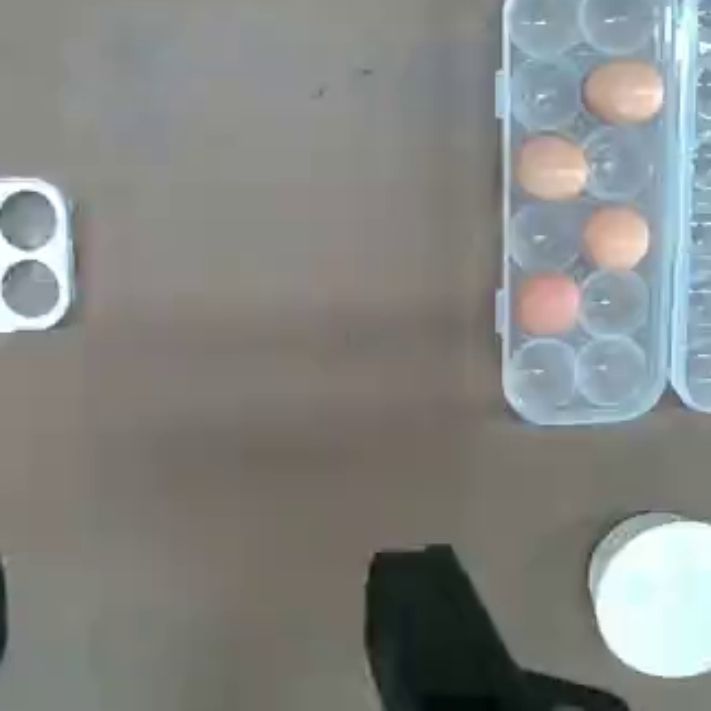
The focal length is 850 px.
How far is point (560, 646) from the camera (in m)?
0.64
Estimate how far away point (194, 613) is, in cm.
64.2
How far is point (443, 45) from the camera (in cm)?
56.9
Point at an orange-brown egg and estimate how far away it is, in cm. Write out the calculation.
Position in the image: (615, 232)
Opposite edges: (582, 238), (648, 238)
Apparent size = 648 - 582 = 66 px
Physical size ≈ 4.1 cm
Distance = focal length × physical size / apparent size = 850 × 4.1 / 66 = 52.8 cm
